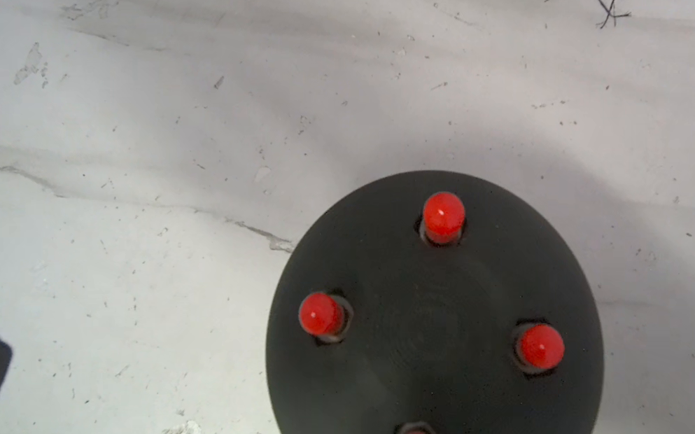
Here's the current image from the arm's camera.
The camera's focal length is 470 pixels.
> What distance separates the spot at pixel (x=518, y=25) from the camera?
I'd estimate 27.2 cm.
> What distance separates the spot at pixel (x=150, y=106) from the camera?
I'd estimate 29.9 cm.
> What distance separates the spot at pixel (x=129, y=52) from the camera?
I'd estimate 31.3 cm.
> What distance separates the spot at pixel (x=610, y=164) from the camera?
I'd estimate 24.1 cm.
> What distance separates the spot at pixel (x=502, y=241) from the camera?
I'd estimate 13.4 cm.
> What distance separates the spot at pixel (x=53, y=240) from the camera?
I'd estimate 28.6 cm.
